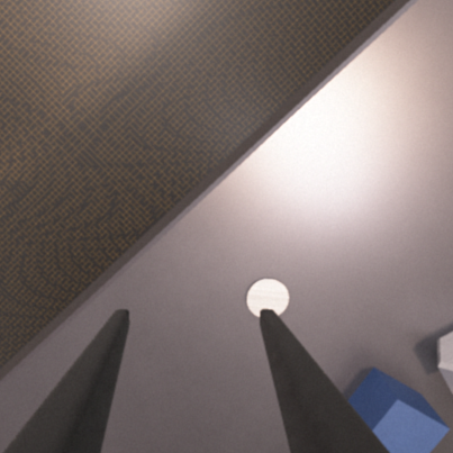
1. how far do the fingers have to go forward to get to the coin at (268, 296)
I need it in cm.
The coin at (268, 296) is 9.4cm ahead.
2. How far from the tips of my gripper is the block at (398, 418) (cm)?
The gap is 14.6cm.
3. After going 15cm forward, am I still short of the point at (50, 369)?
No
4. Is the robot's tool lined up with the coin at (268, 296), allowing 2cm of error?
No
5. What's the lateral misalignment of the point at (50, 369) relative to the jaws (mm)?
Just about 71mm to the left.
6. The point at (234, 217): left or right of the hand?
Easy: right.
